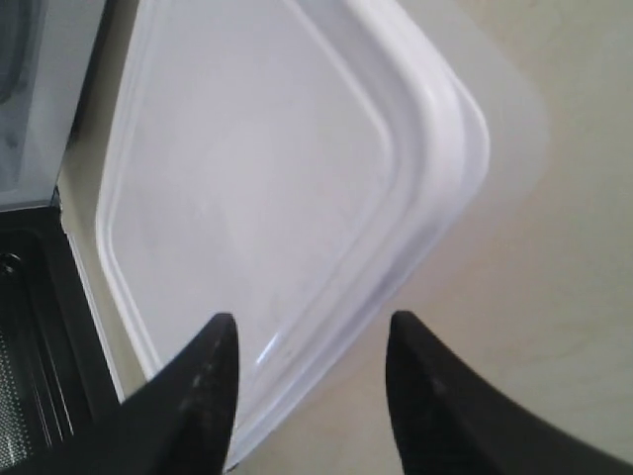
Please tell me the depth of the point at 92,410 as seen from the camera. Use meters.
0.382 m
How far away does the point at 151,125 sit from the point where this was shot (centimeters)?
18.8 cm
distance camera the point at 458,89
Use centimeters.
15.4 cm
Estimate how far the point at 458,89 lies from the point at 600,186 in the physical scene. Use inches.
2.0 in
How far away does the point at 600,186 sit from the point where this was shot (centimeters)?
12.7 cm
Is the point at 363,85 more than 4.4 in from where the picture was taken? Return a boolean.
true
